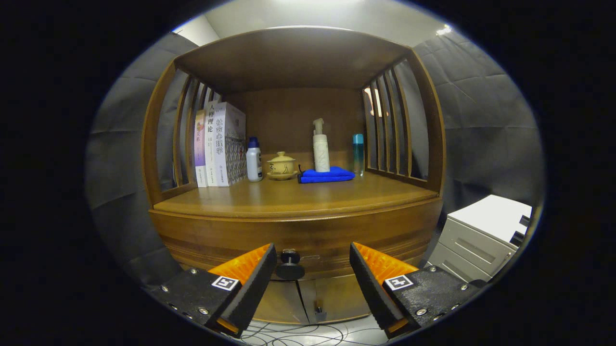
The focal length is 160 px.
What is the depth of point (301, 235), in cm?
19.5
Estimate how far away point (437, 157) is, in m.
0.215
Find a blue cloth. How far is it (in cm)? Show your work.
Pixel: (339, 174)
Edges: (298, 176), (353, 172)
Span in pixels = √((353 − 298)² + (176 − 172)²) = 55 px
True span ≈ 13.4 cm
Distance from the camera = focal length × true span / span in pixels = 160 × 13.4 / 55 = 39.0 cm
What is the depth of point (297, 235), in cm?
19.5
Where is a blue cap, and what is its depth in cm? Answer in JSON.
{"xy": [358, 137], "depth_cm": 43.9}
